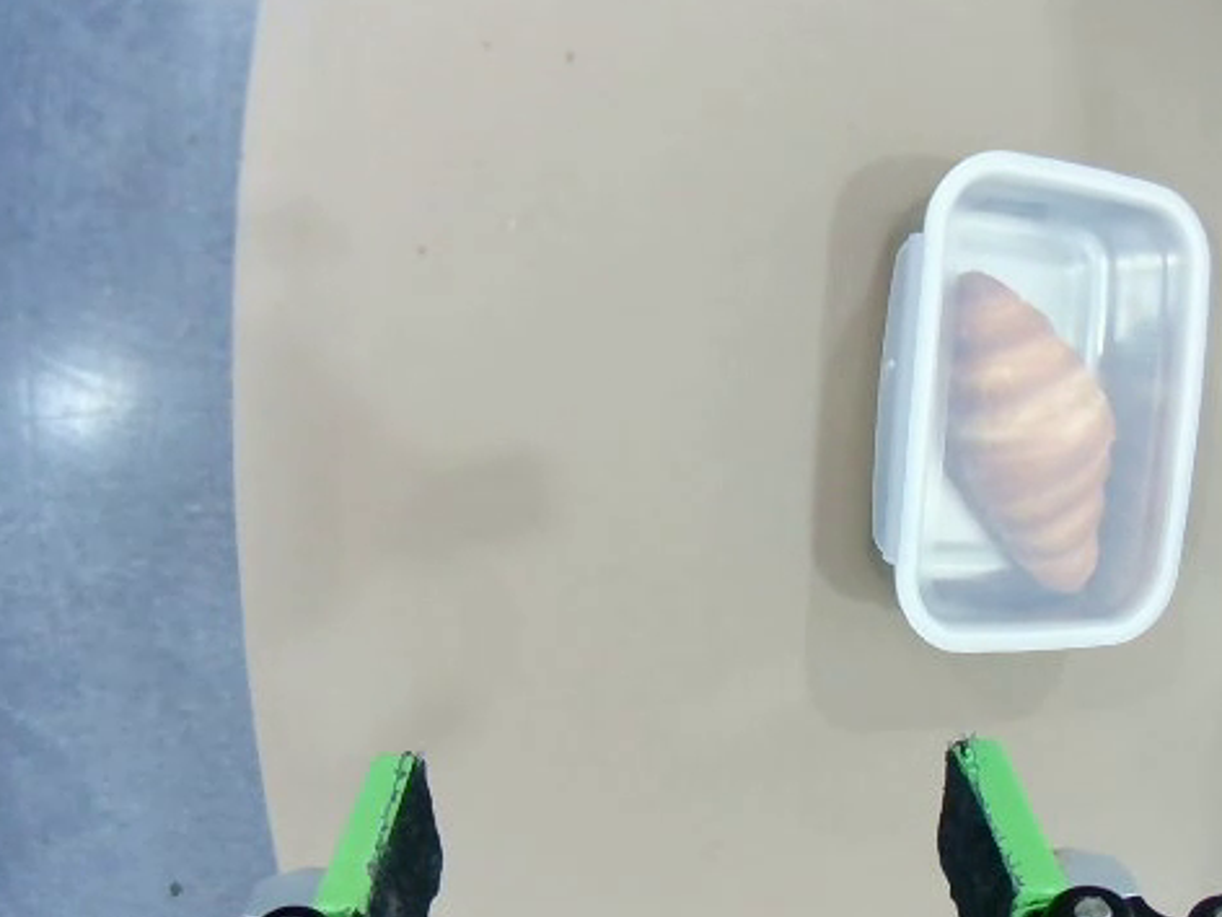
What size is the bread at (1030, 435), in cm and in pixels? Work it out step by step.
True size ≈ 12.1 cm
Edge pixels: (1027, 570), (1034, 308)
Size in the image = √((1034 − 1027)² + (570 − 308)²) = 262 px
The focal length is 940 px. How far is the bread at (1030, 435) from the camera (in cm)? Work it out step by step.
Distance from the camera = focal length × true size ÷ size in the image = 940 × 12.1 ÷ 262 = 43.4 cm
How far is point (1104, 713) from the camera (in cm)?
46.0
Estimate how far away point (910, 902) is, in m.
0.458
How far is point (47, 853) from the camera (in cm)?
119.5
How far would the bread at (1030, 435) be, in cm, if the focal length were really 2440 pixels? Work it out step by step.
Distance from the camera = focal length × true size ÷ size in the image = 2440 × 12.1 ÷ 262 = 112.7 cm
